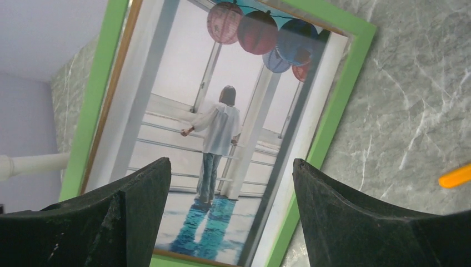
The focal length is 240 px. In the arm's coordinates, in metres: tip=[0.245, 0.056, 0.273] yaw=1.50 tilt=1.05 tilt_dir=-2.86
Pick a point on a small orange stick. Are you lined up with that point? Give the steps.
Small orange stick: at (455, 178)
Spot straight below the gripper: (323, 156)
Error right in the picture: about 0.153 m
Error up in the picture: about -0.025 m
Picture right, in the arm's axes = (cos(yaw), sin(yaw)) = (cos(1.50), sin(1.50)) = (0.071, 0.997)
Picture up, in the arm's axes = (-sin(yaw), cos(yaw)) = (-0.997, 0.071)
Move = error right * picture right + error up * picture up = 0.153 * (0.071, 0.997) + (-0.025) * (-0.997, 0.071) = (0.036, 0.151) m
Target = tip + move = (0.245, 0.056) + (0.036, 0.151) = (0.281, 0.207) m
Distance to move = sqrt(0.036^2 + 0.151^2) = 0.155 m
Lined up (within 0.02 m)? 0.155 >= 0.02, so no
